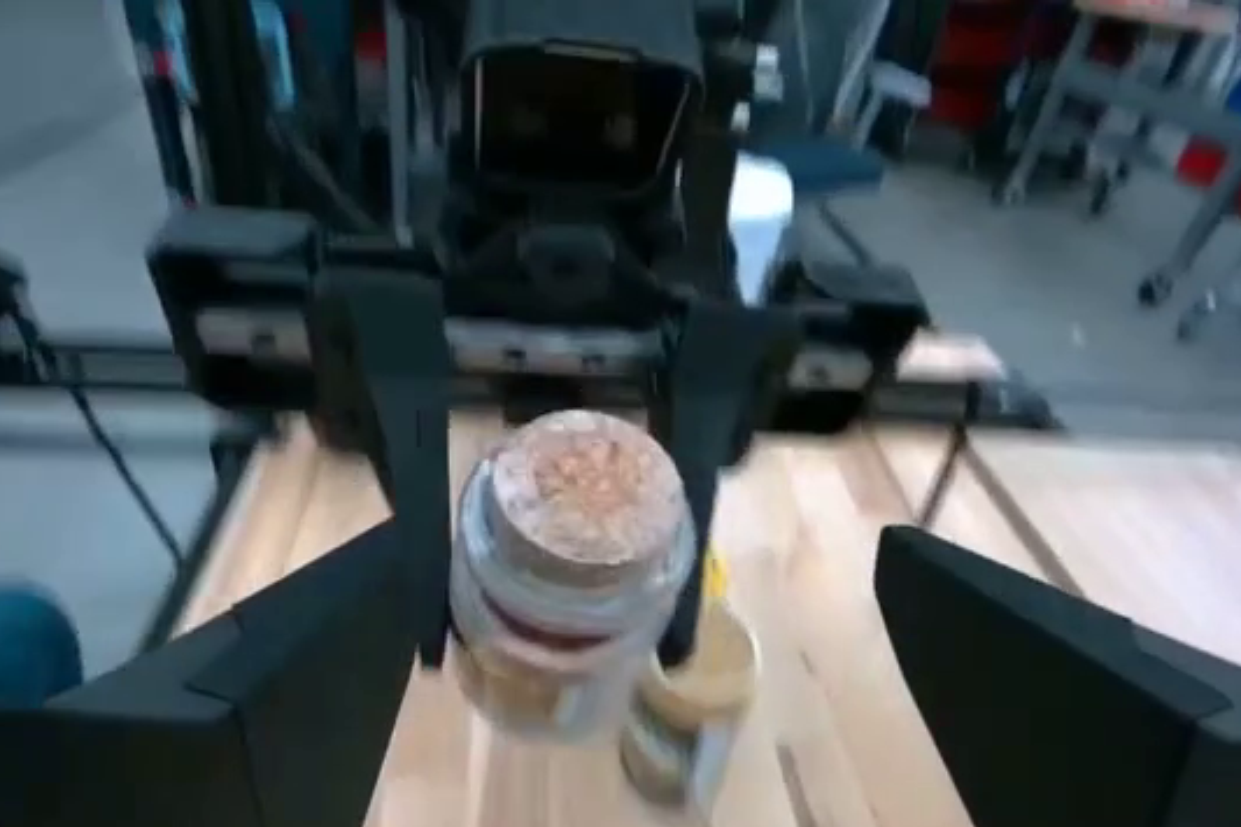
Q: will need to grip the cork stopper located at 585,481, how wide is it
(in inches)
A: It's about 1.2 inches across.
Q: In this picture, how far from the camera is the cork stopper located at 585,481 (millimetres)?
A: Roughly 119 millimetres from the viewpoint.
